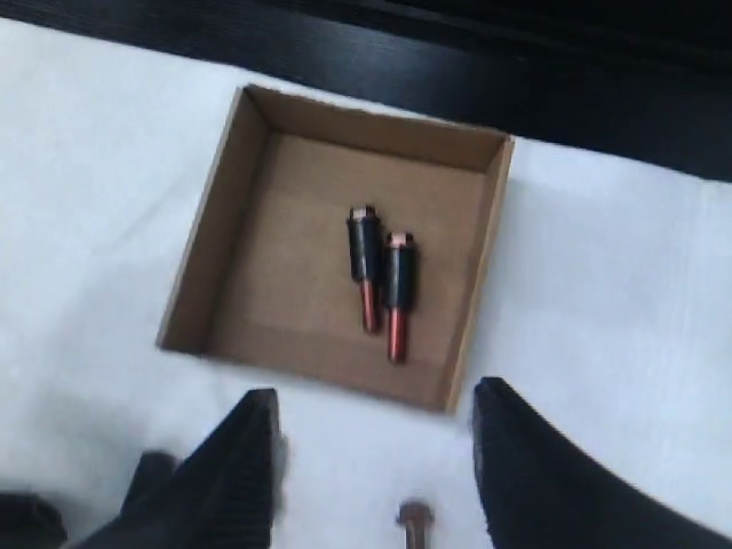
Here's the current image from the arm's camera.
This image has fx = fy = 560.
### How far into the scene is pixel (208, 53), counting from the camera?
33.1 centimeters.

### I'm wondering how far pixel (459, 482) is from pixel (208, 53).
27.6 centimeters.

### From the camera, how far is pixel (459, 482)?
28.5 centimeters.

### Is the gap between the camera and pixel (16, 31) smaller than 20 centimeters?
No.

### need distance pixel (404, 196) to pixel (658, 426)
17.5 centimeters.

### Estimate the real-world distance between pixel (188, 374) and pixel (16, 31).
21.9 centimeters.

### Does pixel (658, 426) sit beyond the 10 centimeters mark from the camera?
Yes.

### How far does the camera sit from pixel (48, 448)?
29.1 centimeters.

